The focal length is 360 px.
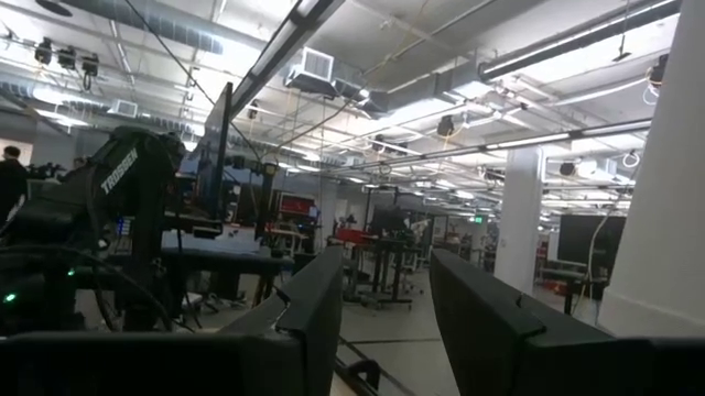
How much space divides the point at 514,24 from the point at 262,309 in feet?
11.25

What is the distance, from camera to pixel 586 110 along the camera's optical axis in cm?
379.1

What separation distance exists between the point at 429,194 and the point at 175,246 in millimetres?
4766

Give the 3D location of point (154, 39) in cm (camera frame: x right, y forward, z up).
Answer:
(-219.5, 390.7, 177.7)

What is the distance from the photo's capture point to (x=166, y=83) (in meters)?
4.94

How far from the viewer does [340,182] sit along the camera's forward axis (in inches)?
214.39

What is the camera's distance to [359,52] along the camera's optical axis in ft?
12.24

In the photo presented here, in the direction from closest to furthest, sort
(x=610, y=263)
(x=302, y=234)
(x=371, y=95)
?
1. (x=610, y=263)
2. (x=371, y=95)
3. (x=302, y=234)

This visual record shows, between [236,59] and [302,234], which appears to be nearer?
[236,59]

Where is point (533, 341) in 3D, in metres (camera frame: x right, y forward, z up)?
(0.029, 0.057, -0.023)

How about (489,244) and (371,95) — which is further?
(489,244)

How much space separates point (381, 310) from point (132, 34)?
14.328ft

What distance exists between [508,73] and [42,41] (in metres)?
5.39

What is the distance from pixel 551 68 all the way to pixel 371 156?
269.2cm

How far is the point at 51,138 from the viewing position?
4741 millimetres

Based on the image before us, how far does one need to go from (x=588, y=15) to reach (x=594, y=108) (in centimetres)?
139.9

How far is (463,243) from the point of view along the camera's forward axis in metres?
5.48

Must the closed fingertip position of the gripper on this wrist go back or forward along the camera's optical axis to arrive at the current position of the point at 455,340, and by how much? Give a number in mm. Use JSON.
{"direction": "back", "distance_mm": 23}

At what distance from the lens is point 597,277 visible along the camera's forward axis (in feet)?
8.59

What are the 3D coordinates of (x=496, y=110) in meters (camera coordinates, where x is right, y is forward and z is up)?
(1.616, 4.027, 1.010)

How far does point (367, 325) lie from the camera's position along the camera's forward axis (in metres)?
3.99

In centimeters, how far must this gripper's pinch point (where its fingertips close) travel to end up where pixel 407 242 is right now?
521.9

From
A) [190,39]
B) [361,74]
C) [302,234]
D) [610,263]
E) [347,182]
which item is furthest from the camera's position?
[347,182]

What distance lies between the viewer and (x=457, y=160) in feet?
17.71

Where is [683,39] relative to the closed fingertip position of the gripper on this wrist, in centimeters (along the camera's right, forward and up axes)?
(16.0, 7.5, 10.2)

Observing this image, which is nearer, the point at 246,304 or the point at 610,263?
the point at 610,263

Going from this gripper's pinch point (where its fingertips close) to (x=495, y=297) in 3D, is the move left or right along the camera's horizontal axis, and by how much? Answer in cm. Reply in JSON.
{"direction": "right", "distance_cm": 1.8}
